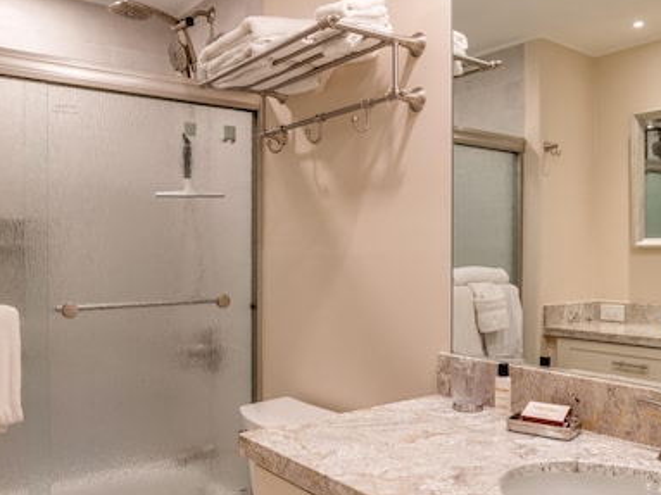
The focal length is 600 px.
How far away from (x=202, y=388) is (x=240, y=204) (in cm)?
69

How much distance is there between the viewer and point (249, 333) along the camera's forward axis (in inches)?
88.8

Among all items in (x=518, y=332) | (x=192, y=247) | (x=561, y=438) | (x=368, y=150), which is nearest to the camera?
(x=561, y=438)

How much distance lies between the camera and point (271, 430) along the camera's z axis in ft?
3.80

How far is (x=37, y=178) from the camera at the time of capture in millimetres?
1833

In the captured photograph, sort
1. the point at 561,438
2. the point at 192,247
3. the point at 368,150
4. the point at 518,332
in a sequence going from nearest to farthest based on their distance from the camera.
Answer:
1. the point at 561,438
2. the point at 518,332
3. the point at 368,150
4. the point at 192,247

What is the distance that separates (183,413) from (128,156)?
3.03ft

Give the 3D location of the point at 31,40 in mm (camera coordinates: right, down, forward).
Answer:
(-1266, -876, 2529)

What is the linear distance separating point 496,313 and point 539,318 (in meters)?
0.12

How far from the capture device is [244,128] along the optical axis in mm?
2246

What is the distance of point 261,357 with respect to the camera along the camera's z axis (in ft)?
7.43

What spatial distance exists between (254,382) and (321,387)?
412 millimetres

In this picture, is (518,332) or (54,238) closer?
(518,332)

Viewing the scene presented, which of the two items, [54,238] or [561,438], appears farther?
[54,238]

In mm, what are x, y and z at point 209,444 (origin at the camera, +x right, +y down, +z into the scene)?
(-443, 720, 2169)

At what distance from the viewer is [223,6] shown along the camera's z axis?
2.52 meters

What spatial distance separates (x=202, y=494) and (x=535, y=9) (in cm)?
184

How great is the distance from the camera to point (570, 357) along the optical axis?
1293 millimetres

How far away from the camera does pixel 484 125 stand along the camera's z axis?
1485 millimetres

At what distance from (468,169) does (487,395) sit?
1.81ft

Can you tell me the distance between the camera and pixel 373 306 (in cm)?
174

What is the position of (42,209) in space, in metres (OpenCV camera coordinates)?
(-0.90, -0.12, 1.85)
